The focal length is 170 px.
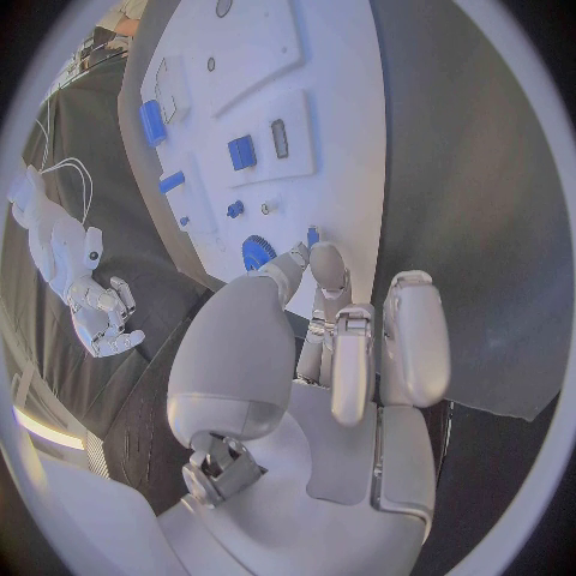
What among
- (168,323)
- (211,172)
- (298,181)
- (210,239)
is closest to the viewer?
(298,181)

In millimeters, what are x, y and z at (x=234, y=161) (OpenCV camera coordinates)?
(-49, -89, 120)

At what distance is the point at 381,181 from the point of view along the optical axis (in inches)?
3.68

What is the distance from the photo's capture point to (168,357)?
2.775ft

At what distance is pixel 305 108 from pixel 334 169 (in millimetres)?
42

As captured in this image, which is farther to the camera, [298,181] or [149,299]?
[149,299]

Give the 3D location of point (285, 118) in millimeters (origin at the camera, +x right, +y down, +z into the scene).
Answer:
(-5, -102, 96)

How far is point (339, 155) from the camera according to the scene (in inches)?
3.92

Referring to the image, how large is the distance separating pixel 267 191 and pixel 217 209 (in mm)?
104

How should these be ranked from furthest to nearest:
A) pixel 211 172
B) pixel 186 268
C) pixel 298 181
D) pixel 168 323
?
1. pixel 168 323
2. pixel 186 268
3. pixel 211 172
4. pixel 298 181

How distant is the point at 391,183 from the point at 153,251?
123.9cm

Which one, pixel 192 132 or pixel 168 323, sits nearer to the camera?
pixel 192 132

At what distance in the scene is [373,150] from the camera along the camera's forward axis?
0.085 m

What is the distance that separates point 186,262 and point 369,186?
55.4cm

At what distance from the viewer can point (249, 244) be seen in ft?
0.659

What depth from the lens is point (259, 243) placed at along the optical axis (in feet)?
0.634

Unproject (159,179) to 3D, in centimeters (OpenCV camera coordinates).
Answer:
(-32.1, -21.4, 28.1)

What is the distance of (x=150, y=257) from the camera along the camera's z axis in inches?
32.48

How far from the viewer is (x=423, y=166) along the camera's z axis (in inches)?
2.94

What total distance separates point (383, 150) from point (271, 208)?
4.19 inches

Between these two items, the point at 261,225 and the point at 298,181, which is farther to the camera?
the point at 261,225

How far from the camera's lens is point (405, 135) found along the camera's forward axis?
0.071m

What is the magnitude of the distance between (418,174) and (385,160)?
24mm
